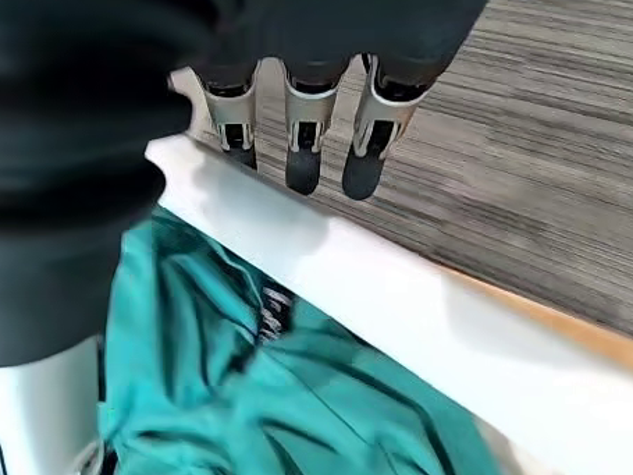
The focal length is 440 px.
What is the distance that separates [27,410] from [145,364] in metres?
0.113

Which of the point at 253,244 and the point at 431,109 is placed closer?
the point at 253,244

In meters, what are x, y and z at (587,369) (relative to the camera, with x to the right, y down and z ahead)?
(0.049, 0.024, 0.084)

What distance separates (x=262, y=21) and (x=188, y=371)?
5.33 inches

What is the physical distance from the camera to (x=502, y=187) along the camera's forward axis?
650 millimetres

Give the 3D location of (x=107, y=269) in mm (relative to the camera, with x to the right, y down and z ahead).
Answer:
(-32, 5, 64)

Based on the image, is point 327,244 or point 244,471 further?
point 244,471

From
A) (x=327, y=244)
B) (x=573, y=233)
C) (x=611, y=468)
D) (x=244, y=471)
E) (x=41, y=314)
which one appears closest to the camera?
(x=41, y=314)

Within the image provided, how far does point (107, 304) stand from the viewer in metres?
0.067

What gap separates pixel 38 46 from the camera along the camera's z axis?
0.044 m

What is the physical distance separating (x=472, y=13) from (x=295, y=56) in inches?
1.30

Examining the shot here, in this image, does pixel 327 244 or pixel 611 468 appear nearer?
pixel 611 468

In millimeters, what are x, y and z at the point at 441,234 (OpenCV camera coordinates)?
(178, -1, 671)

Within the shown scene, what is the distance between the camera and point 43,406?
59mm

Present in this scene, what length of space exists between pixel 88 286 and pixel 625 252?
65.4cm

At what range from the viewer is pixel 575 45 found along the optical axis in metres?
0.650

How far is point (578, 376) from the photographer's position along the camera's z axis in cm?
8.4

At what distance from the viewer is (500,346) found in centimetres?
9.3

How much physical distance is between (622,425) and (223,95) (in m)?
0.115

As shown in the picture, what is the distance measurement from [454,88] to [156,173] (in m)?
0.703

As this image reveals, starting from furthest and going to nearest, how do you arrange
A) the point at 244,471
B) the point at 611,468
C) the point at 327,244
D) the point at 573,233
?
the point at 573,233
the point at 244,471
the point at 327,244
the point at 611,468

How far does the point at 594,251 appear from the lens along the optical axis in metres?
0.593

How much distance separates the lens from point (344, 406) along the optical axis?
0.510ft
